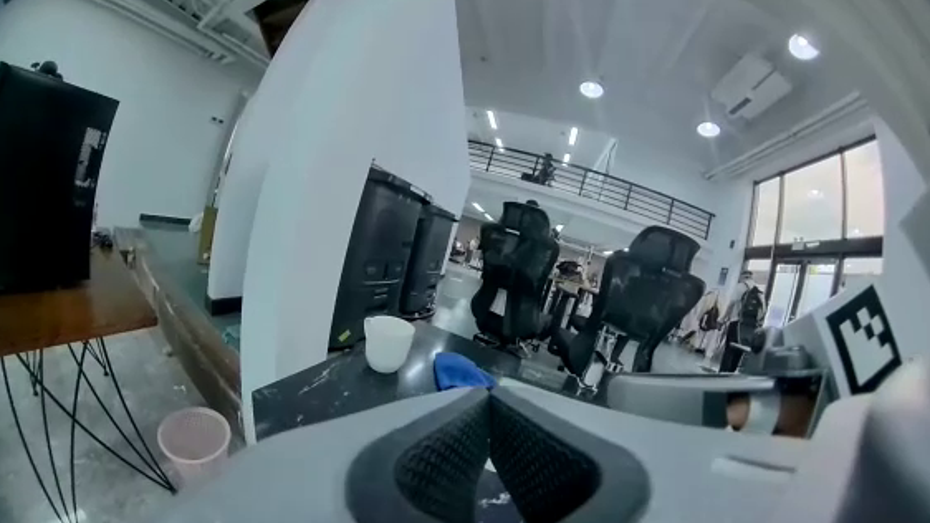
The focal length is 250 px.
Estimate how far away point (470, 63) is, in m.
5.186
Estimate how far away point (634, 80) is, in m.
4.338
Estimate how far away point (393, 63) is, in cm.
67.6
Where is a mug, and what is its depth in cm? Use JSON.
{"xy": [389, 341], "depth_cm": 38.3}
